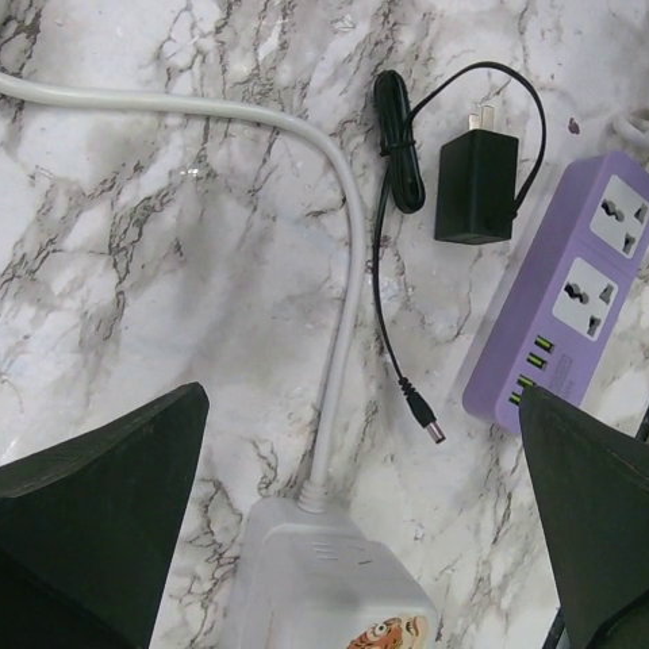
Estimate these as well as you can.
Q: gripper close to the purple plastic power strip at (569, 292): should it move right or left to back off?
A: left
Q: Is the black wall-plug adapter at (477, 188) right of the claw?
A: yep
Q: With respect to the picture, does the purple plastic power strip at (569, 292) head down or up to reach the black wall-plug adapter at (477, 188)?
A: up
